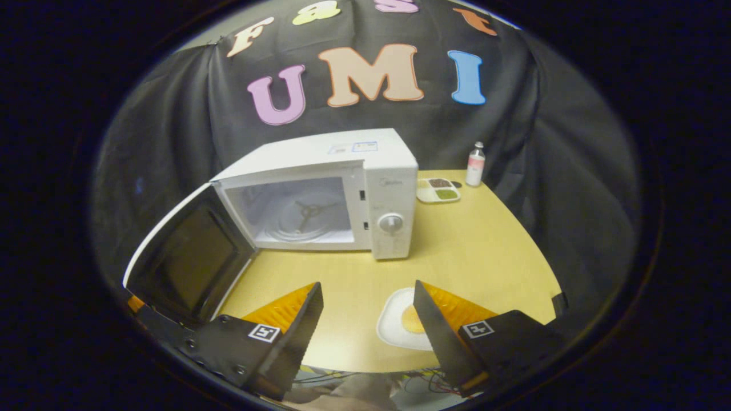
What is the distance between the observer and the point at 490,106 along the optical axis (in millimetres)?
494

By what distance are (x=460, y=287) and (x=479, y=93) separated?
772 millimetres

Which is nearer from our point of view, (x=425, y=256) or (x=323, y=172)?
(x=323, y=172)

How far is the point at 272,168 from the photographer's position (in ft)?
0.97

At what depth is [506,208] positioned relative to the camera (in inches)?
19.27

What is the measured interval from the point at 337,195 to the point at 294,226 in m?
0.18

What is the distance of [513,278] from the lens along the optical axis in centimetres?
29.0

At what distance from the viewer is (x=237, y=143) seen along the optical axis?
693mm

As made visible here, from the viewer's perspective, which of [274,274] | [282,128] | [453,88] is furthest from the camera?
[282,128]

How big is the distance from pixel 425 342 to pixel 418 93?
0.81 m

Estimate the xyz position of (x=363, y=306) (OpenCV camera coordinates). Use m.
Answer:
(-0.004, 0.213, 0.314)

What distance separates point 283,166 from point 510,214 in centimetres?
65.4

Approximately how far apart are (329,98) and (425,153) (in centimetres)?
46.0

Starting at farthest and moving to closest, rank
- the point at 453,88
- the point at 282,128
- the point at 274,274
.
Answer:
the point at 282,128 > the point at 453,88 > the point at 274,274

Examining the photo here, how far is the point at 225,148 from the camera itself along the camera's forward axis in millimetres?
705

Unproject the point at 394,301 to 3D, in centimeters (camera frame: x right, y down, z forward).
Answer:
(5.8, 20.0, 31.3)

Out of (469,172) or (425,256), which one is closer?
(425,256)

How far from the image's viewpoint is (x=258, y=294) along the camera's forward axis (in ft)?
1.11

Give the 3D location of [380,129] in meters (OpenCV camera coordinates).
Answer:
(0.041, -0.257, 0.466)

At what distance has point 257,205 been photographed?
457 millimetres

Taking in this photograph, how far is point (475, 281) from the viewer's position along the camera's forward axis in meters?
0.31

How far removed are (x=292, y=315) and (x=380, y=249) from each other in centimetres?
29.8

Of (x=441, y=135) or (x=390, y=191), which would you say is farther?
(x=441, y=135)
